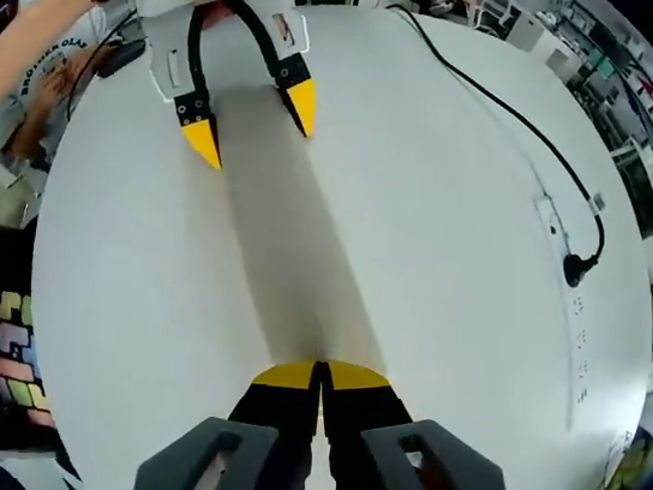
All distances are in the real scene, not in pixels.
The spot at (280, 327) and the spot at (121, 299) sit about 13 centimeters from each other.
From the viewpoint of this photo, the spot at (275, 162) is 19 centimeters away.
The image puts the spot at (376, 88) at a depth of 23 centimeters.
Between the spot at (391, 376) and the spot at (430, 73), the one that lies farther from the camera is the spot at (430, 73).
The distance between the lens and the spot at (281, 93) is 16 centimeters.
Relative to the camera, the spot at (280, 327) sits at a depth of 15 centimeters.
